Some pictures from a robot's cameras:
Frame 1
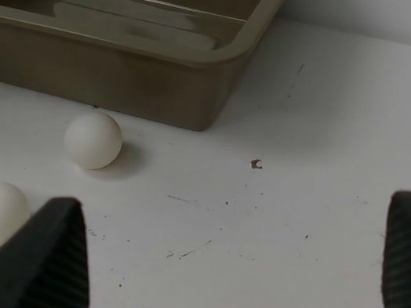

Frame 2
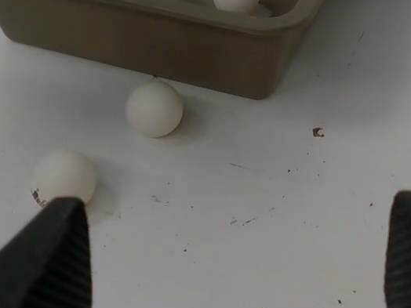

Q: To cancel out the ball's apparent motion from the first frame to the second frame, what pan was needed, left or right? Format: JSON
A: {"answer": "right"}
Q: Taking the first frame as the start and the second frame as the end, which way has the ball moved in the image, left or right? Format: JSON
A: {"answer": "right"}
